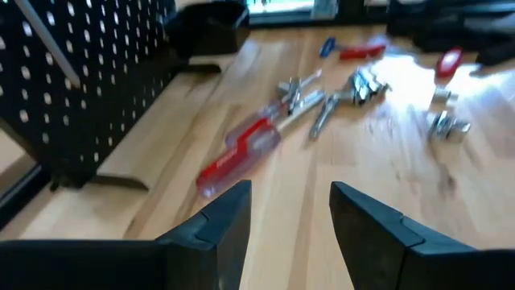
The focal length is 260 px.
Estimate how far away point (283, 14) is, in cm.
59.0
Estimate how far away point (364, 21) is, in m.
0.523
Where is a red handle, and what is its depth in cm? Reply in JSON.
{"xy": [449, 61], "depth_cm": 37.0}
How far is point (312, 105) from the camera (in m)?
0.350
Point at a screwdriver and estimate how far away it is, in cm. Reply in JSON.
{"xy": [258, 141], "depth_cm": 29.0}
